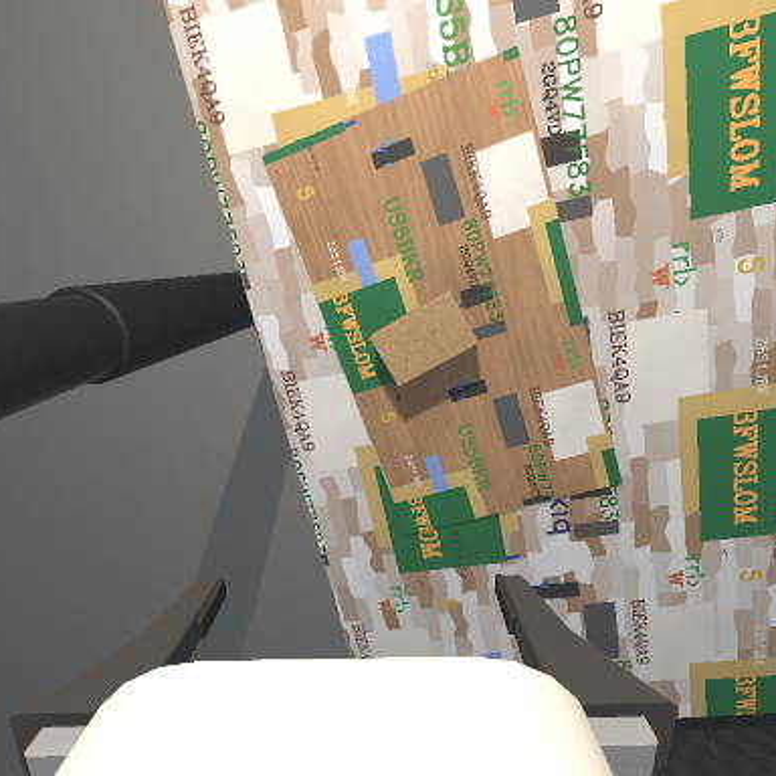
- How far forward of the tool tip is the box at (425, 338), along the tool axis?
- Something like 23.8 centimetres.
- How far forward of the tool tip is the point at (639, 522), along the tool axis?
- Something like 25.3 centimetres.
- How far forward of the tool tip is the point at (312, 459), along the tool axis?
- Something like 28.8 centimetres.
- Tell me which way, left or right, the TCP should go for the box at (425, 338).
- Right, judging by the image.
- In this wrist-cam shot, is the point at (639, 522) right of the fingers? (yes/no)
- Yes.
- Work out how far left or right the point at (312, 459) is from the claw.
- Roughly 6.6 centimetres to the left for the point at (312, 459).
